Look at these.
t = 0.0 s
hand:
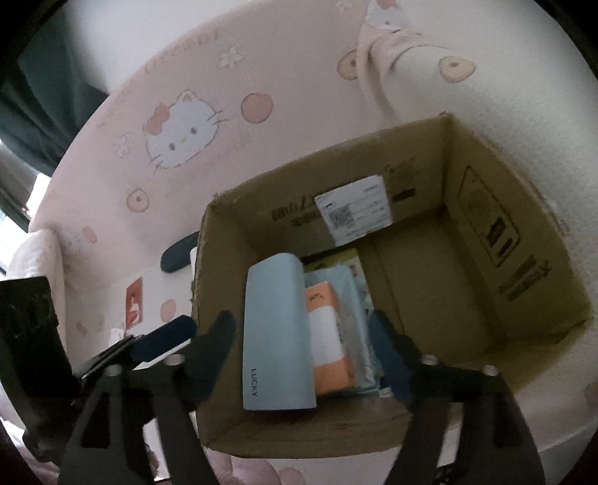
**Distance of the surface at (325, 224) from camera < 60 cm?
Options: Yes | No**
Yes

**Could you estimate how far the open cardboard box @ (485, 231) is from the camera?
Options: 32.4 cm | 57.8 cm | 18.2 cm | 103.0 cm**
18.2 cm

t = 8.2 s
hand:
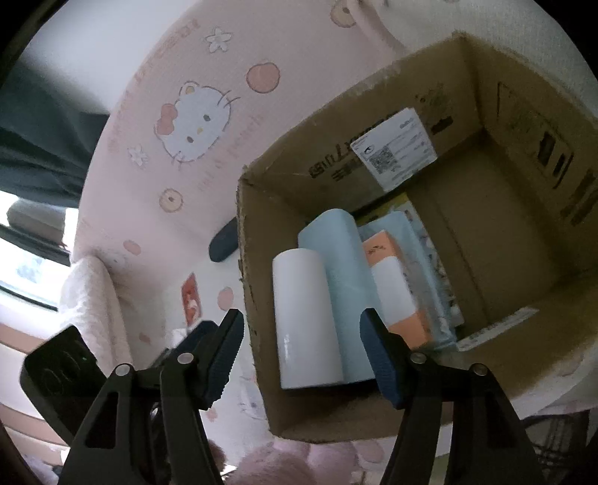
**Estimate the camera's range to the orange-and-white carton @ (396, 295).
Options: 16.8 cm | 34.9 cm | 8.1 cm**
16.8 cm

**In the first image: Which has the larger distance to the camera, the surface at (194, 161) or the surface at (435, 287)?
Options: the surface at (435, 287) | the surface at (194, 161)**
the surface at (194, 161)

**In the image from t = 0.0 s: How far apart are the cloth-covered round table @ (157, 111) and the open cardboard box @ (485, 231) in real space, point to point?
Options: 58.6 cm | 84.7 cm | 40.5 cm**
58.6 cm

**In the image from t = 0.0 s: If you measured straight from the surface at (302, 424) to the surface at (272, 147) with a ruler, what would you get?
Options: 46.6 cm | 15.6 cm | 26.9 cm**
46.6 cm

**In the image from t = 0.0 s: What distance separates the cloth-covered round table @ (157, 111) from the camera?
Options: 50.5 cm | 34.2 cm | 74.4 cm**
34.2 cm

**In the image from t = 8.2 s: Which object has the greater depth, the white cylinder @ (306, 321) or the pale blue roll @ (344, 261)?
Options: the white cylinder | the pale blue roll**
the pale blue roll

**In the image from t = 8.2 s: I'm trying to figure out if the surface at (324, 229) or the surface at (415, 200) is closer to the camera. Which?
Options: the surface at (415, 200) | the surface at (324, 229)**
the surface at (324, 229)

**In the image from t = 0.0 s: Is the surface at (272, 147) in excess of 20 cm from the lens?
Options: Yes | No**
Yes

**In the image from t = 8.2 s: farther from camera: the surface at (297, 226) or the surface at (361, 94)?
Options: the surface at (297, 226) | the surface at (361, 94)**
the surface at (297, 226)

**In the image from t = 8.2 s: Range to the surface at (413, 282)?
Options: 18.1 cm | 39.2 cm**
18.1 cm

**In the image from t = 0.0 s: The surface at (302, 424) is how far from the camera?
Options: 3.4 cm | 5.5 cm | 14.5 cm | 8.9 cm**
14.5 cm

